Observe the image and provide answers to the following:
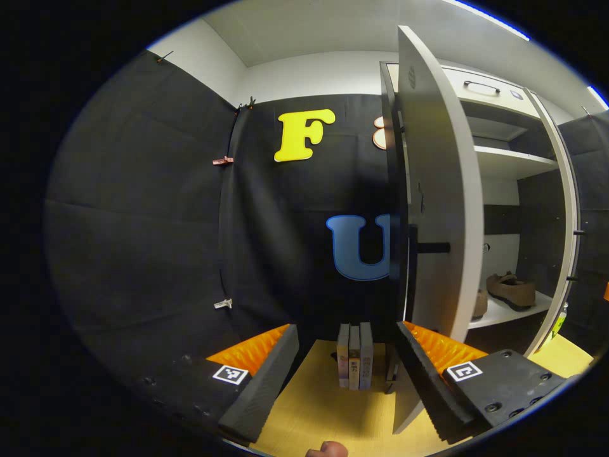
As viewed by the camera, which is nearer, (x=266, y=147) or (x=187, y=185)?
(x=187, y=185)

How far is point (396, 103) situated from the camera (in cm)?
34.3

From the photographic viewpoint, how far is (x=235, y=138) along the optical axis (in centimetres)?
91.7

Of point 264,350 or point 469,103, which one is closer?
point 264,350

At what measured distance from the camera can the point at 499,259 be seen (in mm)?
460

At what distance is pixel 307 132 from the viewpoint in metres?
0.89

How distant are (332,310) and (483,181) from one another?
88.8cm

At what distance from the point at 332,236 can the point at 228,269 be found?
0.51 meters

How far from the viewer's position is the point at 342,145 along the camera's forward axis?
85.4 centimetres

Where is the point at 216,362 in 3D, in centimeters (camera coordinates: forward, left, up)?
(8.2, 5.5, -8.2)

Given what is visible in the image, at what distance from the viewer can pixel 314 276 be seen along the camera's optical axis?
2.915ft

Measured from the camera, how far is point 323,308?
2.899ft

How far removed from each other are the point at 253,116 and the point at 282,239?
30.60 inches

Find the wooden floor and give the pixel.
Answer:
[319, 412]

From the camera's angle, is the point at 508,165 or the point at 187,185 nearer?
the point at 508,165

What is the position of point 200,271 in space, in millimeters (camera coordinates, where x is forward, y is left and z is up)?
(745, 440, -193)

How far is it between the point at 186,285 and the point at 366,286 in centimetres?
75.7

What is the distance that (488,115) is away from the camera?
1.038 feet
